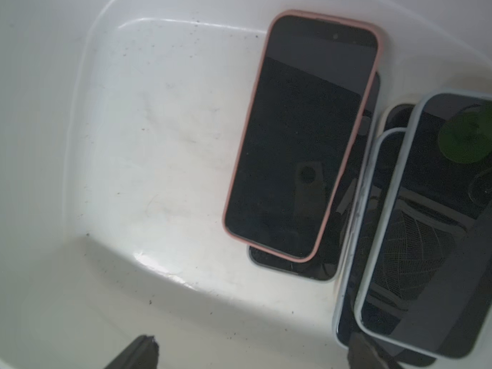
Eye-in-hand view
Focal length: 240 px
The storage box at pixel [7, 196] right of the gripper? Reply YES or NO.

NO

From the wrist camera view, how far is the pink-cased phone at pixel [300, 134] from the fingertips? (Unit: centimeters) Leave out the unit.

10.7

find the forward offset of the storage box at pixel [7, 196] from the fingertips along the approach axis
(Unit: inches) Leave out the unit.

3.2

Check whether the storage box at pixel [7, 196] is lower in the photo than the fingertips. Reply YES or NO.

NO

